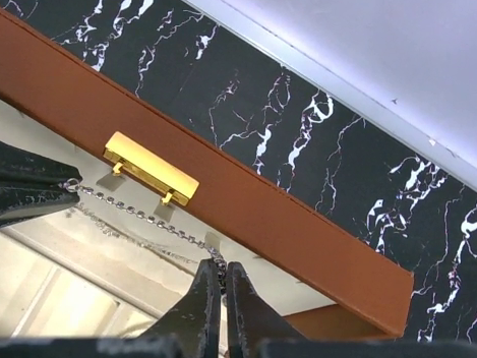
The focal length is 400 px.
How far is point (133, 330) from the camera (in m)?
0.34
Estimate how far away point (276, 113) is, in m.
0.40
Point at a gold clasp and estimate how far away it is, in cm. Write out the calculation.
Position in the image: (133, 159)
Edge pixels: (106, 146), (189, 199)
Size in the image = sqrt((189 - 106)**2 + (199 - 146)**2) = 98 px
Real size ~ 3.2 cm
Distance = focal length * real size / size in the image = 400 * 3.2 / 98 = 13.1 cm
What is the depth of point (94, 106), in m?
0.14
